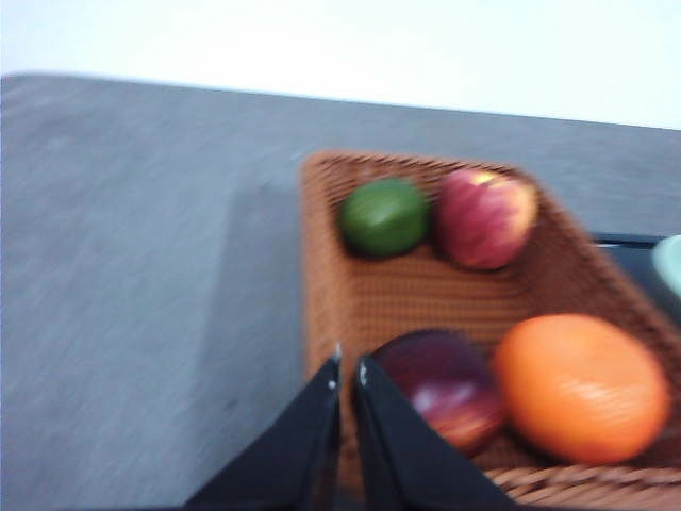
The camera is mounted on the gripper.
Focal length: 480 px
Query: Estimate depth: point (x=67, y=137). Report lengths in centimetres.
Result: 49.9
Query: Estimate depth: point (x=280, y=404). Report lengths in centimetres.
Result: 26.9
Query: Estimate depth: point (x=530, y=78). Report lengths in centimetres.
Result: 72.2
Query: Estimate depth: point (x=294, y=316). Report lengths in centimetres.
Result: 32.6
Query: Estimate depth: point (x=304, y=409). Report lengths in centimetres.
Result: 9.7
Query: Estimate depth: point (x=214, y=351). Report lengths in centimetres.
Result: 29.4
